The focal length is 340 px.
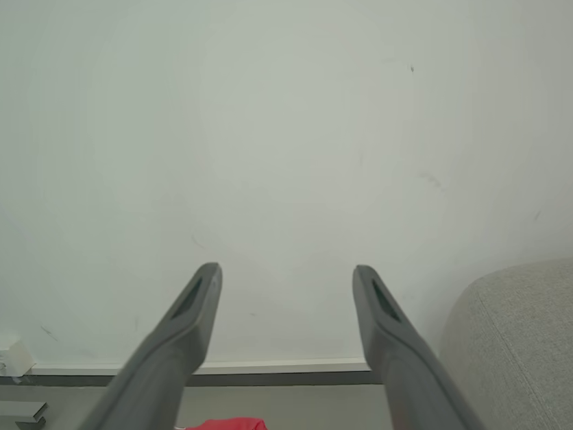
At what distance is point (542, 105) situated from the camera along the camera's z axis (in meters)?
0.479

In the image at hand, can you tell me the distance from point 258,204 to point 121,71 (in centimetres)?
30.8

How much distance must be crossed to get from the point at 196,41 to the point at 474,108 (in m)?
0.426

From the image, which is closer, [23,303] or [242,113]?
[242,113]

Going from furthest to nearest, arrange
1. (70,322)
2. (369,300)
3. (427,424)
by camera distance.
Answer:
(70,322) → (369,300) → (427,424)

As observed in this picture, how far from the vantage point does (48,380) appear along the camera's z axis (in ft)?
2.799

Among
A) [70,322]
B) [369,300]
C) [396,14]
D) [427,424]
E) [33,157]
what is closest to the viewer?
[427,424]

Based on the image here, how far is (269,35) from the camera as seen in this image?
515 millimetres

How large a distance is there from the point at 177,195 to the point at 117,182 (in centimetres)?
11.9

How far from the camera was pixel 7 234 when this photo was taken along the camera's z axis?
72.7 cm

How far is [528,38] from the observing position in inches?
18.00

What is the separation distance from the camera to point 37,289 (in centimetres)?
76.7

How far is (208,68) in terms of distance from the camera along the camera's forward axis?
545mm

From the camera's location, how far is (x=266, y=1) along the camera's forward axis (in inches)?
19.74

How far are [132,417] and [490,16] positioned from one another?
0.584 meters

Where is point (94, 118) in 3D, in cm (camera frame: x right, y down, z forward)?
(-33.7, -16.8, 60.4)

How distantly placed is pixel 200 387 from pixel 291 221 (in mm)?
504

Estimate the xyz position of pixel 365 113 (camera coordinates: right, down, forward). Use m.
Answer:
(0.120, -0.153, 0.526)

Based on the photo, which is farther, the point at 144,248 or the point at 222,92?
the point at 144,248

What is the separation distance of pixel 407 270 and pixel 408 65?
334 mm

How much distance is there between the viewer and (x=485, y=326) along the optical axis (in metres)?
0.370

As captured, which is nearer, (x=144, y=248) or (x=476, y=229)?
(x=476, y=229)

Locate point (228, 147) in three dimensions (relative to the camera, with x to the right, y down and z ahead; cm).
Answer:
(-9.9, -11.3, 58.0)
